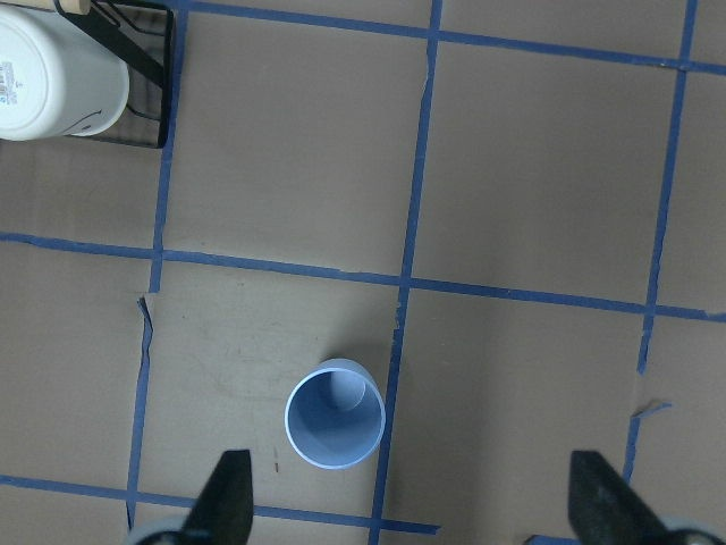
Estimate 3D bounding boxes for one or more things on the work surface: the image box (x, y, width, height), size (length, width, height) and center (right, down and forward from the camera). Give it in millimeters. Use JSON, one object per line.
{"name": "blue plastic cup", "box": [285, 359, 101, 110], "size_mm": [82, 77, 102], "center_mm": [-24, 114, 464]}

